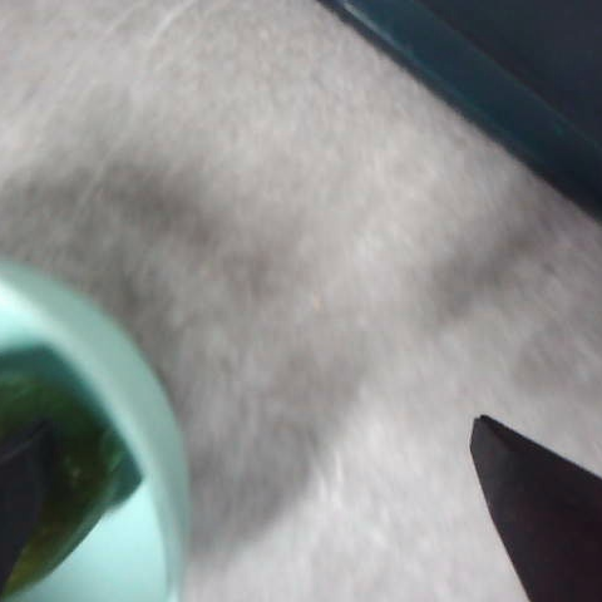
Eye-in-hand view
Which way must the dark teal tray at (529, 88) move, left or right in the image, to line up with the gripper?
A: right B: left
B
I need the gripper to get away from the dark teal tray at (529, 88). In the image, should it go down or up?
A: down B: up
A
